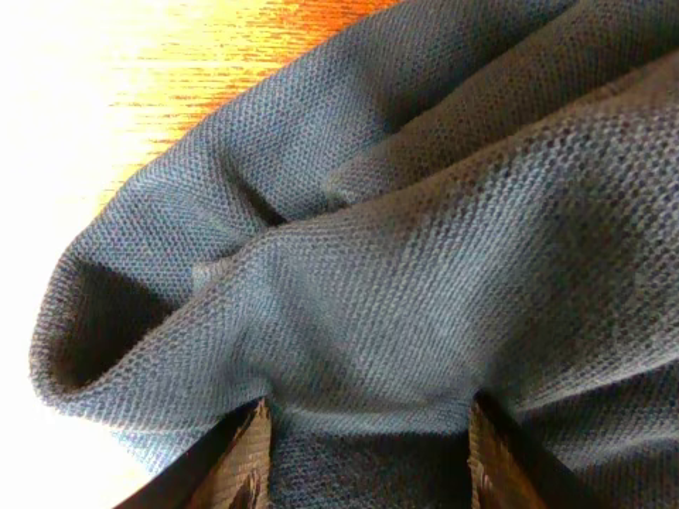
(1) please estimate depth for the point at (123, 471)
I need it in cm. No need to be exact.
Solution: 13 cm
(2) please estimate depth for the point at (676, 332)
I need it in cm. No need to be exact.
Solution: 7 cm
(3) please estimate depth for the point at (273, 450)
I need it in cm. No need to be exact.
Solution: 10 cm
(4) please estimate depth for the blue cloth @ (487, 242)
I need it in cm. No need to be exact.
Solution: 7 cm
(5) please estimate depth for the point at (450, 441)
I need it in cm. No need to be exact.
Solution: 10 cm
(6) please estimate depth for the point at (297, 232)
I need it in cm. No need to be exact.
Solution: 8 cm
